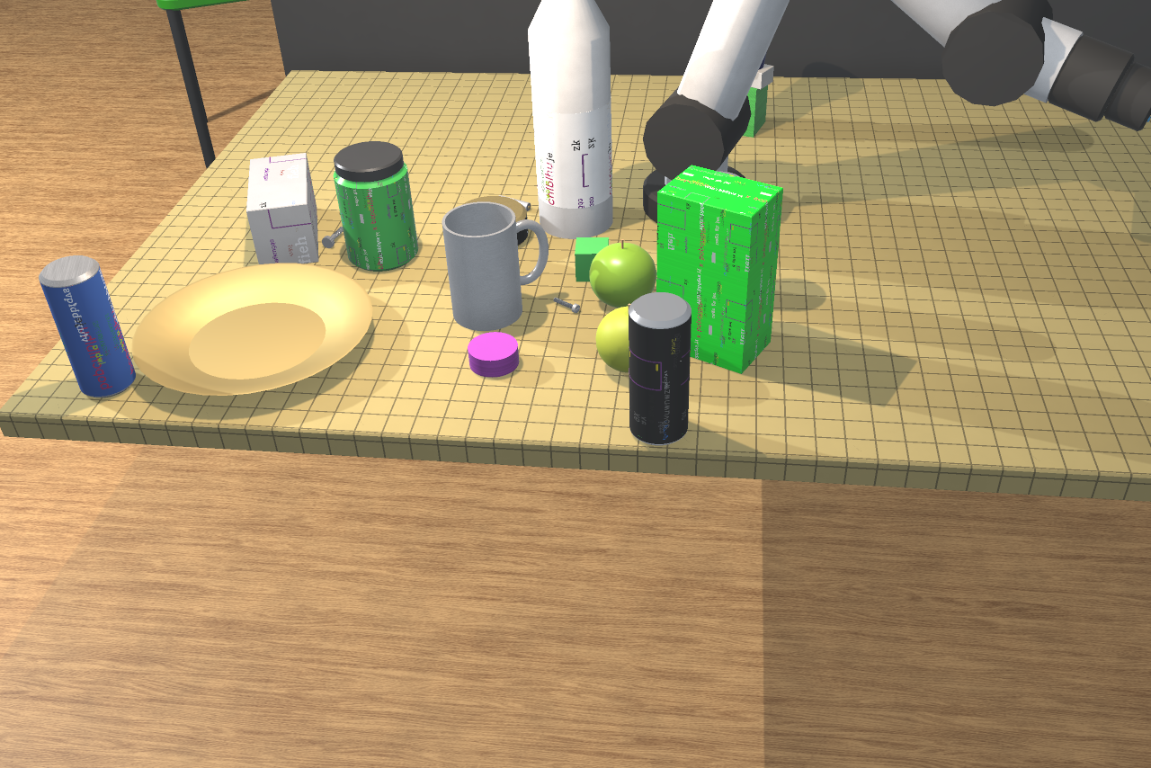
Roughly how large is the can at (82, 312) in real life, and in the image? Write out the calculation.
True size ≈ 13.9 cm
Edge pixels: (64, 258), (110, 395)
Size in the image = √((110 - 64)² + (395 - 258)²) = 145 px
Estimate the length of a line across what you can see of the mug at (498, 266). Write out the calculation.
True size ≈ 12.8 cm
Edge pixels: (491, 203), (506, 326)
Size in the image = √((506 - 491)² + (326 - 203)²) = 124 px
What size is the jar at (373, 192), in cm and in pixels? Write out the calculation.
True size ≈ 14.1 cm
Edge pixels: (365, 142), (386, 270)
Size in the image = √((386 - 365)² + (270 - 142)²) = 130 px
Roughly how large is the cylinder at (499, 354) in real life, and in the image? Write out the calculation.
True size ≈ 4.8 cm
Edge pixels: (468, 354), (518, 354)
Size in the image = 518 - 468 = 50 px
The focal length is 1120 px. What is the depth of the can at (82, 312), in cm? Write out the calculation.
Depth = focal length · true size / size in the image = 1120 · 13.9 / 145 = 107.4 cm
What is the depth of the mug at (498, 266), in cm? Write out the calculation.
Depth = focal length · true size / size in the image = 1120 · 12.8 / 124 = 115.6 cm
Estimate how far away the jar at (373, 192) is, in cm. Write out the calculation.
Depth = focal length · true size / size in the image = 1120 · 14.1 / 130 = 121.5 cm
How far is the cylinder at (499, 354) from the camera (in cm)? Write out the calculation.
Depth = focal length · true size / size in the image = 1120 · 4.8 / 50 = 107.5 cm
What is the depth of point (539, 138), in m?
1.255
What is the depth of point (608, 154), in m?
1.271
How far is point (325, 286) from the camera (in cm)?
121.5
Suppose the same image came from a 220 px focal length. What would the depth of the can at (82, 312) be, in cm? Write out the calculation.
Depth = focal length · true size / size in the image = 220 · 13.9 / 145 = 21.1 cm
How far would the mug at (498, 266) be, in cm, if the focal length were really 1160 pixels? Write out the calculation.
Depth = focal length · true size / size in the image = 1160 · 12.8 / 124 = 119.7 cm
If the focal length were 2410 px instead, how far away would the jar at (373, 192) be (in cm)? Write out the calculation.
Depth = focal length · true size / size in the image = 2410 · 14.1 / 130 = 261.4 cm
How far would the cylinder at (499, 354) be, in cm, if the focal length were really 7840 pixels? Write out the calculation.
Depth = focal length · true size / size in the image = 7840 · 4.8 / 50 = 752.6 cm
